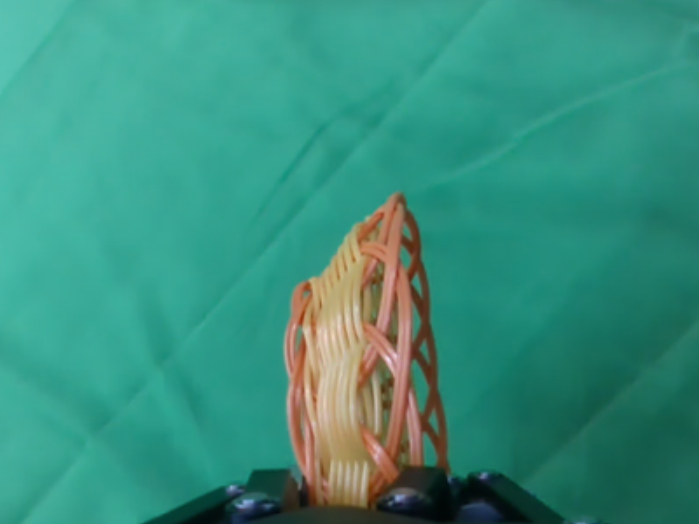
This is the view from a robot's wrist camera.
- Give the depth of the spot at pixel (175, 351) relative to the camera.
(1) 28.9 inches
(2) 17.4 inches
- 2
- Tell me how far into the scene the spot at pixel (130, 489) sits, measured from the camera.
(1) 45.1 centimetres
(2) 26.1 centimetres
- 1
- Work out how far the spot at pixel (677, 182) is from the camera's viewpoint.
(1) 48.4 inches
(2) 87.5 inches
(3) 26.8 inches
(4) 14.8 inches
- 4
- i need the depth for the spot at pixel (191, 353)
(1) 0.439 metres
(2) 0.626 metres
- 1
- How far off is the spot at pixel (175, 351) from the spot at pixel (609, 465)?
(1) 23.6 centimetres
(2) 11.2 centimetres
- 1
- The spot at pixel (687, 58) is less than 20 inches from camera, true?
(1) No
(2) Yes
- 2
